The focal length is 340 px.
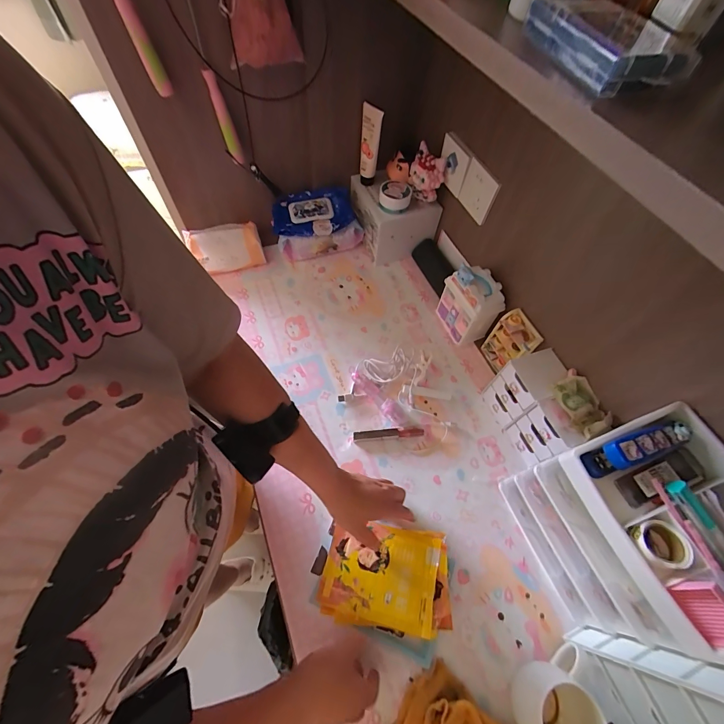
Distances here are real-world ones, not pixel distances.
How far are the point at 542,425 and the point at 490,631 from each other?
1.012 ft

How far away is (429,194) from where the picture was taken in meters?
0.723

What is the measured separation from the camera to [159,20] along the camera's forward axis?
466 mm

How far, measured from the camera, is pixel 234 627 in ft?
3.463

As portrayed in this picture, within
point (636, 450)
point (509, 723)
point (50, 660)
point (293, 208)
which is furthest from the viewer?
point (293, 208)

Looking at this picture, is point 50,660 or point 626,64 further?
point 626,64

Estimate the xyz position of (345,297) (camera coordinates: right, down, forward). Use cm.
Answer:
(-3.8, -14.8, 77.7)

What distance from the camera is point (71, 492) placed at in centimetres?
17.6

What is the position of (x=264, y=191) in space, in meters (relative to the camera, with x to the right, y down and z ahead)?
(-0.210, -0.368, 0.736)

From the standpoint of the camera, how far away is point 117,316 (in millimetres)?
202

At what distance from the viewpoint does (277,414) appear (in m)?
0.416

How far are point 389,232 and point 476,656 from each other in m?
0.752

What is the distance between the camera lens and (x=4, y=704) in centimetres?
14.8

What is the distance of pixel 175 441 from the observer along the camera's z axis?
237 millimetres

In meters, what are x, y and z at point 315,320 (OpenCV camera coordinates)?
(-0.101, -0.091, 0.744)

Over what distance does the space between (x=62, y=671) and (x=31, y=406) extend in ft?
0.438

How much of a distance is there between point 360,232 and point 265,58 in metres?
0.355

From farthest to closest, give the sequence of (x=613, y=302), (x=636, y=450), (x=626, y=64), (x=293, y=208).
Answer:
(x=293, y=208), (x=613, y=302), (x=636, y=450), (x=626, y=64)

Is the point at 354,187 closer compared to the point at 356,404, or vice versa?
the point at 356,404

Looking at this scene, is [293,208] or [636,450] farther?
[293,208]

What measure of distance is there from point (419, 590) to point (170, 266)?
500 mm

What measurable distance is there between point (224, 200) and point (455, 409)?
2.151 feet

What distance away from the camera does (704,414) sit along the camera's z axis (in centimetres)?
40.0
